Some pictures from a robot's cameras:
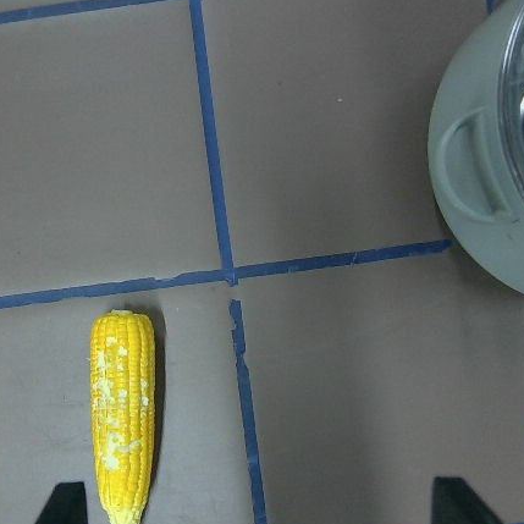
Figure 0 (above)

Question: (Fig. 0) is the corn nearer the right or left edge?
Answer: Left

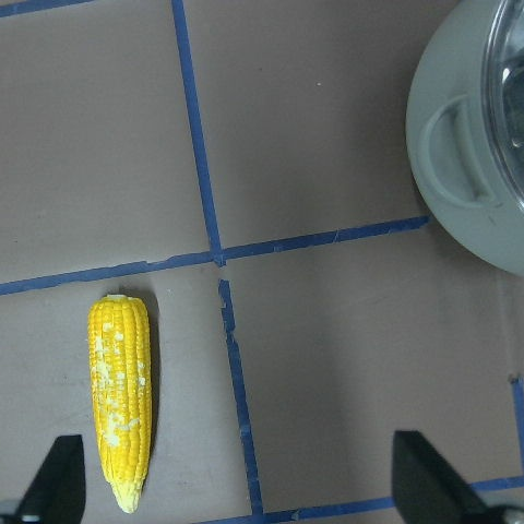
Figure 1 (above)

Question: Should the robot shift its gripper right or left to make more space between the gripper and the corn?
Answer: Right

